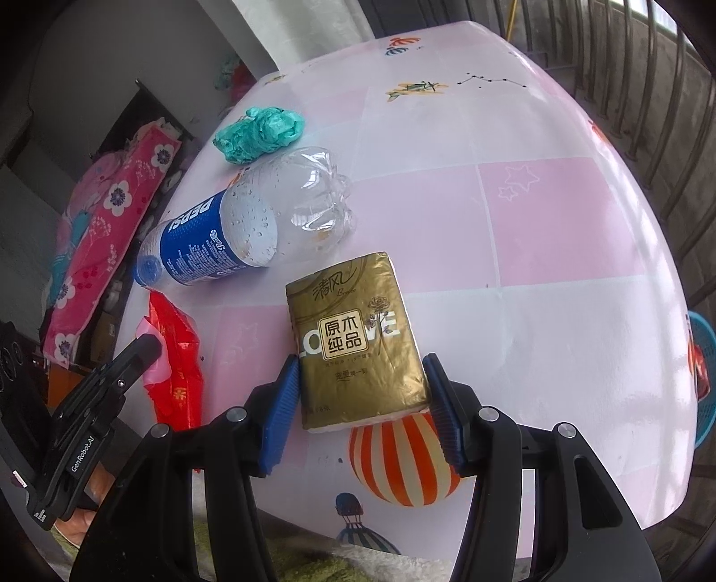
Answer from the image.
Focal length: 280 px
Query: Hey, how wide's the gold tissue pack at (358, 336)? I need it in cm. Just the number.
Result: 4.8
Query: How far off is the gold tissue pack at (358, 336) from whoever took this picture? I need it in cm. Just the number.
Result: 11.2
